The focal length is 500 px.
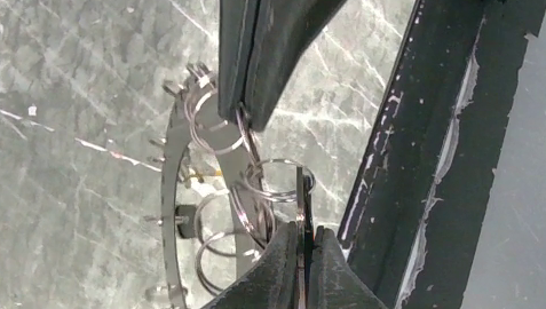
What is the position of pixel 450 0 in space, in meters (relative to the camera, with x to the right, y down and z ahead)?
(0.170, -0.147, 0.460)

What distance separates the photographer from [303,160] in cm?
41.4

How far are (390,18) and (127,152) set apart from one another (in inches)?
10.17

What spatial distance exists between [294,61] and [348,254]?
0.28 metres

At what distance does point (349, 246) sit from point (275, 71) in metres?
0.29

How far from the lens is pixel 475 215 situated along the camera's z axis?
0.41 meters

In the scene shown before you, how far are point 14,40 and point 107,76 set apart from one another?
7.3cm

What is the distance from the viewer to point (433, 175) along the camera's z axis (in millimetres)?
420

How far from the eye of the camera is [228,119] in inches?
5.96

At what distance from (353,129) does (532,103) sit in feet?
0.59

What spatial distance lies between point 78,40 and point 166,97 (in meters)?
0.08

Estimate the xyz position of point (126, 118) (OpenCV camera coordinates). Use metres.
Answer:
(-0.113, -0.028, 0.405)

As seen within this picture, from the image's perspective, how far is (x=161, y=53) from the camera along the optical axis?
1.378ft

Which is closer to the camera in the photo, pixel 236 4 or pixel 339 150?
pixel 236 4

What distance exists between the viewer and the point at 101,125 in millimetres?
402

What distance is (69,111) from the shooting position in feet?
1.32

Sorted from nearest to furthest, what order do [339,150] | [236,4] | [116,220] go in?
[236,4], [116,220], [339,150]

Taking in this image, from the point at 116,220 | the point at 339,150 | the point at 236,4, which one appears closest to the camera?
the point at 236,4

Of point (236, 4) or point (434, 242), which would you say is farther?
point (434, 242)

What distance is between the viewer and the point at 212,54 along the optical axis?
1.394 ft

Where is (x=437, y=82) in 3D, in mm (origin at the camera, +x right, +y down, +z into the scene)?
(151, -65, 441)

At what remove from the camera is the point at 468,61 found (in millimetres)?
448

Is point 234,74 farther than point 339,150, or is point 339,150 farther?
point 339,150
